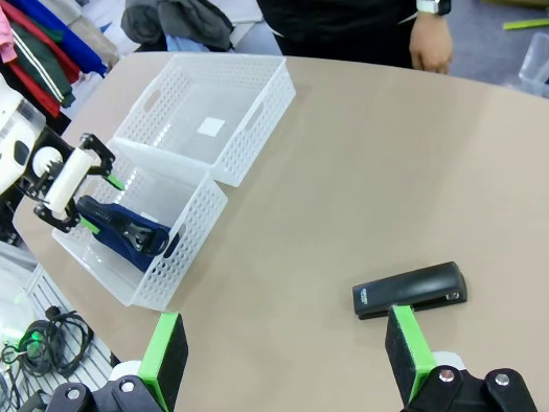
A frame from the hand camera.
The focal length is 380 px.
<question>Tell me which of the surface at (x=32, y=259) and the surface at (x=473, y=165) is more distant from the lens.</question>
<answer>the surface at (x=32, y=259)</answer>
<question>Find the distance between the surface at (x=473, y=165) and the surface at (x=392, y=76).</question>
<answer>about 202 mm</answer>
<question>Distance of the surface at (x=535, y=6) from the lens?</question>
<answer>about 1573 mm</answer>
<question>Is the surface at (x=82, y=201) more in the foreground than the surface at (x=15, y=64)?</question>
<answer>yes</answer>
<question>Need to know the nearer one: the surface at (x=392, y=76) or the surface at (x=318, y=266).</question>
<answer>the surface at (x=318, y=266)</answer>
